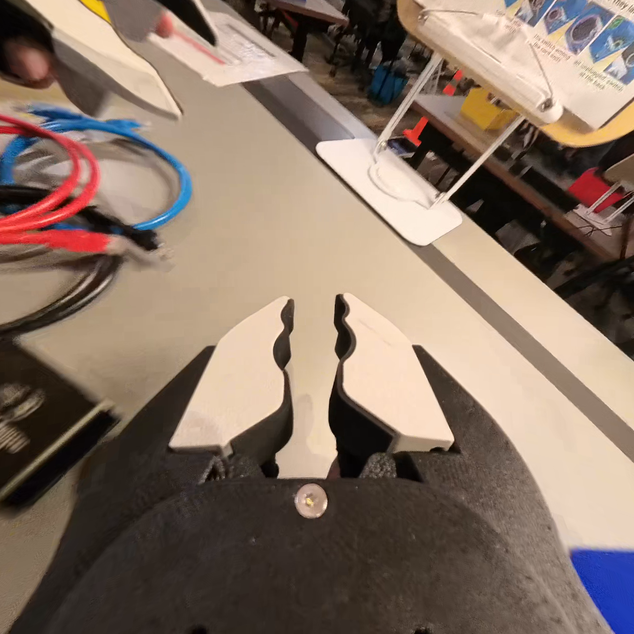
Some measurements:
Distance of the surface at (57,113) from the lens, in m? Depth: 0.240 m.
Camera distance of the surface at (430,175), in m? Roughly 2.667 m from the viewpoint.
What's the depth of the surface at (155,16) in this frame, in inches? It's roughly 7.0 in from the lens.
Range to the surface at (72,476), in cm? 13.9 cm or so.
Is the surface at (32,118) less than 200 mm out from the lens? no
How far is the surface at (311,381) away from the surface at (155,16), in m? Approximately 0.274 m.
